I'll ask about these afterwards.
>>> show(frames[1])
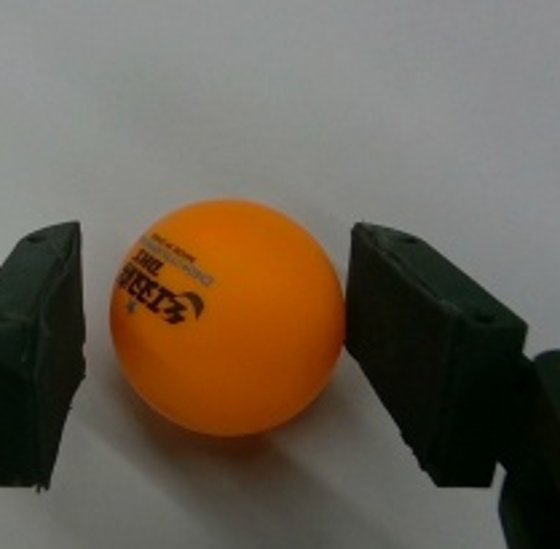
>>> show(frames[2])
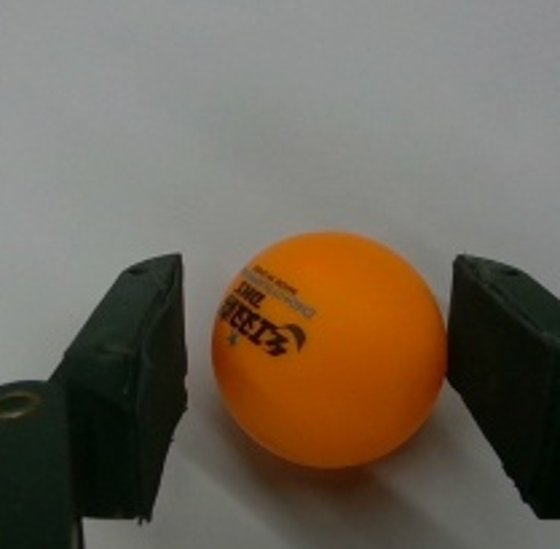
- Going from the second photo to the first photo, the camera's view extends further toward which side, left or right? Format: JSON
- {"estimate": "right"}
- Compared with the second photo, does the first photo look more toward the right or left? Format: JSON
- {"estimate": "right"}
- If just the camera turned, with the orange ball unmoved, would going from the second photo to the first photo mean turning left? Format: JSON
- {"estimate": "no"}
